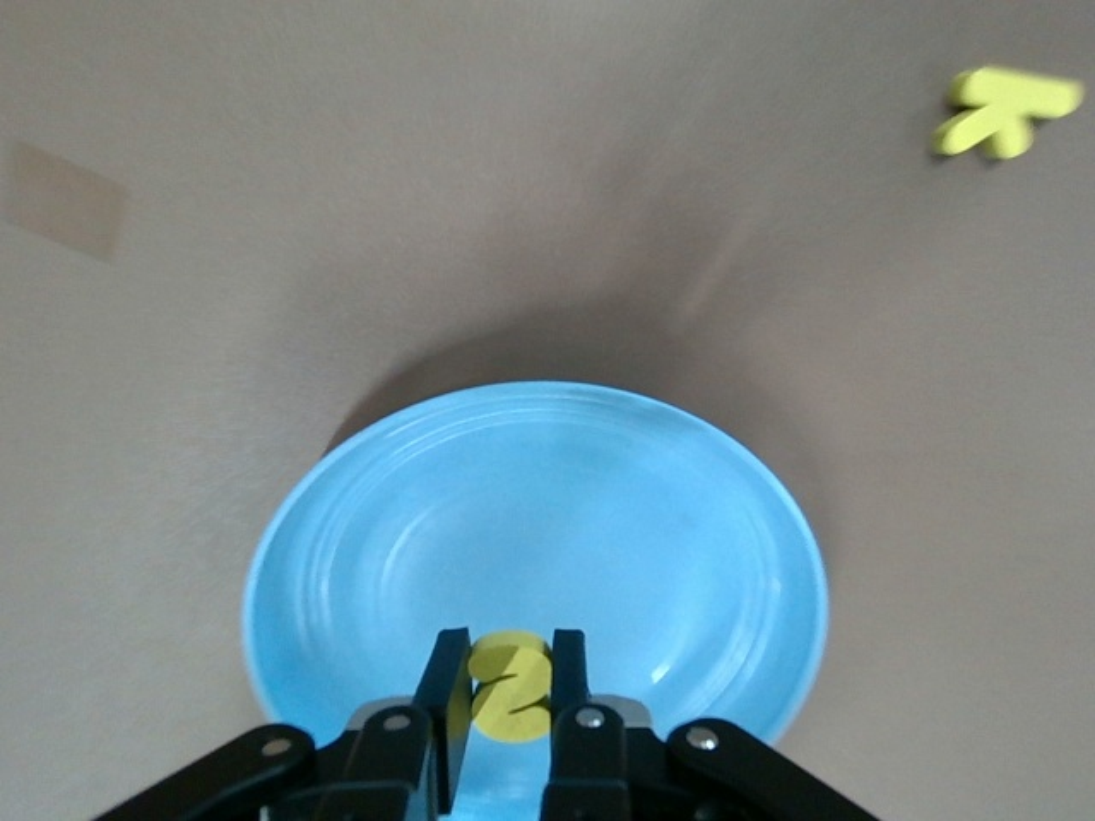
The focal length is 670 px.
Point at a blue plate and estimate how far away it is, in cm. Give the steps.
Location: (519, 505)
Opposite edges: (253, 564), (819, 559)
Size in the image = sqrt((819 - 253)^2 + (564 - 559)^2) = 566 px
Real size: about 18.1 cm
Distance = focal length * real size / size in the image = 670 * 18.1 / 566 = 21.4 cm
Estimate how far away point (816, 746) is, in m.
0.28
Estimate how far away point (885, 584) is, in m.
0.25
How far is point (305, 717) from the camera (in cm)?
23.8
